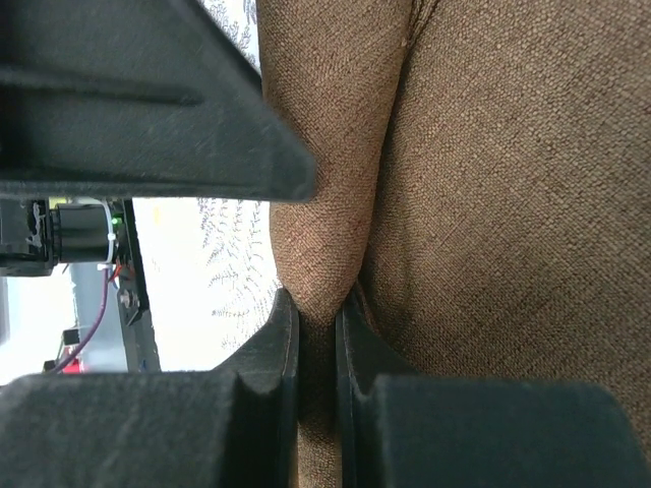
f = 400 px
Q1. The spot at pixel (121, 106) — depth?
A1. Estimated at 90 mm.

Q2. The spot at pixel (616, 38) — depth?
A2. Estimated at 85 mm.

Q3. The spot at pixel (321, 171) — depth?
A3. Estimated at 115 mm.

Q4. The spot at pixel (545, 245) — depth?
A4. Estimated at 96 mm.

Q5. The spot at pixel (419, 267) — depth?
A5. Estimated at 125 mm.

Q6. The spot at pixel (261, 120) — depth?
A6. Estimated at 96 mm.

